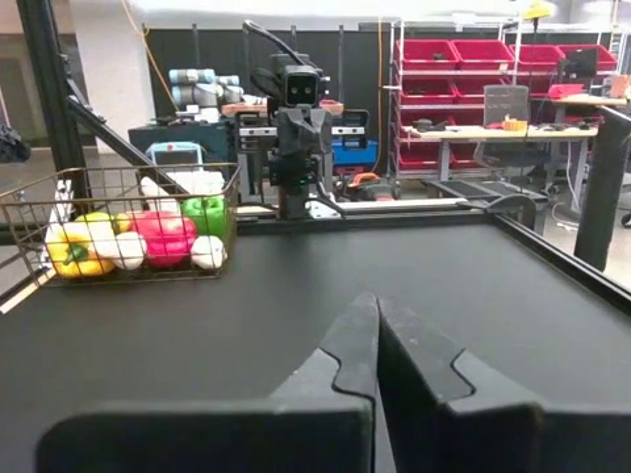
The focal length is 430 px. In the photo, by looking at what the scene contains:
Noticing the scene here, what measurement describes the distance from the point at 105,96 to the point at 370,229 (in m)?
4.246

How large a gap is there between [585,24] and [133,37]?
14.304ft

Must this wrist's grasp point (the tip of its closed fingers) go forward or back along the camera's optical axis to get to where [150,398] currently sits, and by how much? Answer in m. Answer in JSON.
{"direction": "forward", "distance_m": 0.248}

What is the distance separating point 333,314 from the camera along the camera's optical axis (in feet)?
1.570

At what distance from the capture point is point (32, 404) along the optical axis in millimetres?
358

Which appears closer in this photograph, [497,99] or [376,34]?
[497,99]

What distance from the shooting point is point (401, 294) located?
51.7cm

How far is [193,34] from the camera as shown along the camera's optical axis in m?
3.922

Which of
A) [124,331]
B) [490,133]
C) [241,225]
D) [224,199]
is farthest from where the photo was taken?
[490,133]

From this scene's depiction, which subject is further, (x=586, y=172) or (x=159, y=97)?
(x=159, y=97)

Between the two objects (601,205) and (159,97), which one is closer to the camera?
(601,205)

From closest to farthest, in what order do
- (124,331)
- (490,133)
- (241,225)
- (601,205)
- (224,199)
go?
(124,331), (224,199), (241,225), (601,205), (490,133)

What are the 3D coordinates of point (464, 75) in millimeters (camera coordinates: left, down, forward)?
(-1513, -1630, 4211)

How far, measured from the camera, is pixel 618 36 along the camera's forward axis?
403.4cm

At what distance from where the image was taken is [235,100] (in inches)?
120.72

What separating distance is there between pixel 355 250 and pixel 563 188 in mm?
3831

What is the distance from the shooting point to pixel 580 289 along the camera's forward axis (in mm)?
507

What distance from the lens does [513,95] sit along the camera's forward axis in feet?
11.427

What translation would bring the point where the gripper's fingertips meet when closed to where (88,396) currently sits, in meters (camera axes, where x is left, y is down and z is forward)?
(0.207, 0.115, 0.256)

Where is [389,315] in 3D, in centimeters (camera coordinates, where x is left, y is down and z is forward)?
(-1.6, 1.7, 9.0)

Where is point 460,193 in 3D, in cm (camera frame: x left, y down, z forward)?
(-84.1, -24.7, 240.7)

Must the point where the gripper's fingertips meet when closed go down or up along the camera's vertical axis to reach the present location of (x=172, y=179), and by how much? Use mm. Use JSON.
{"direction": "up", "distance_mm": 117}

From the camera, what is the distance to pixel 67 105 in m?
0.681

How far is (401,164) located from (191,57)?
7.470 ft

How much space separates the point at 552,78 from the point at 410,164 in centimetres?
164.0

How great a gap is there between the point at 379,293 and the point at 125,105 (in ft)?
14.355

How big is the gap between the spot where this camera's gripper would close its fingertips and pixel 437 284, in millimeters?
457
